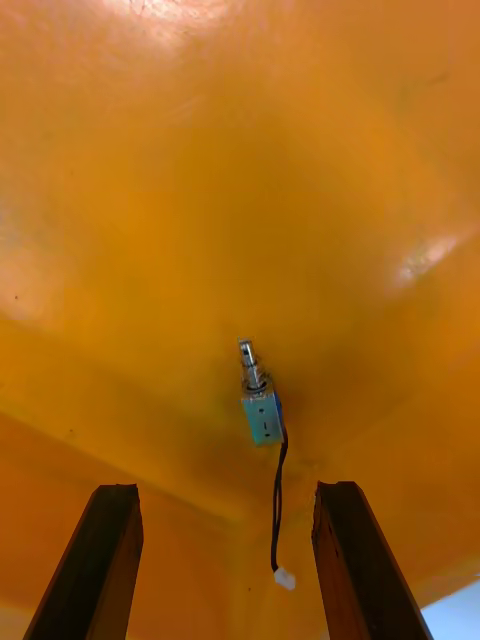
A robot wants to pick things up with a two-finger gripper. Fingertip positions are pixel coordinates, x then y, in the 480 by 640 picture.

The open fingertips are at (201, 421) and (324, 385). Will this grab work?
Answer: Yes

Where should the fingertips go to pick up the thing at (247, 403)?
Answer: [[217, 395], [299, 379]]

